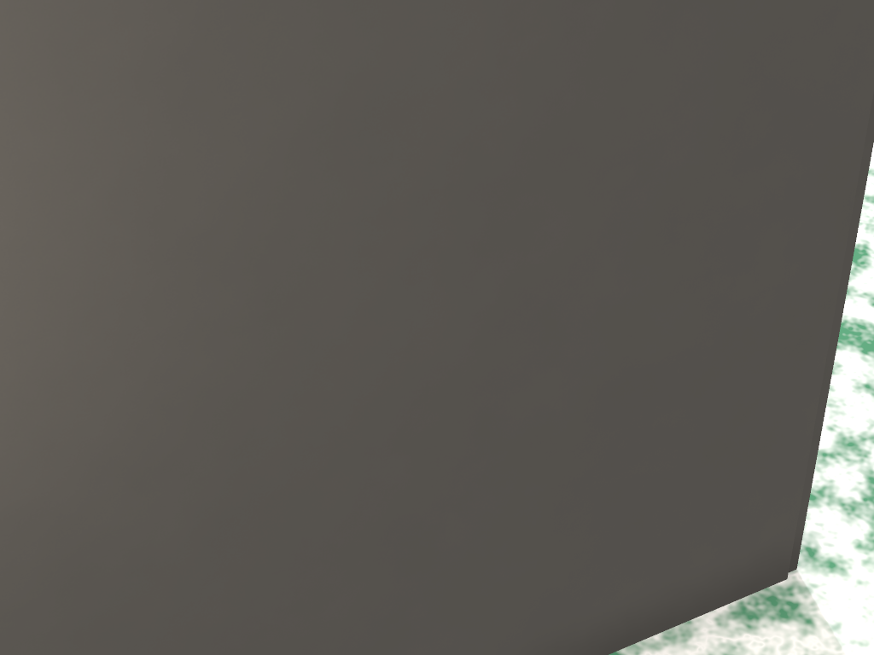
How big is the depth gap between pixel 810,421 and pixel 134,316, in centimeters? Round it.
27 cm
How far back from the lens is pixel 472,639, in centimeters? Round it.
109 cm
Is pixel 681,507 less than 200 cm from the camera? Yes or no?
yes
So how far away from us is pixel 514,554 in this picture, in centimeters? Round it.
106 cm
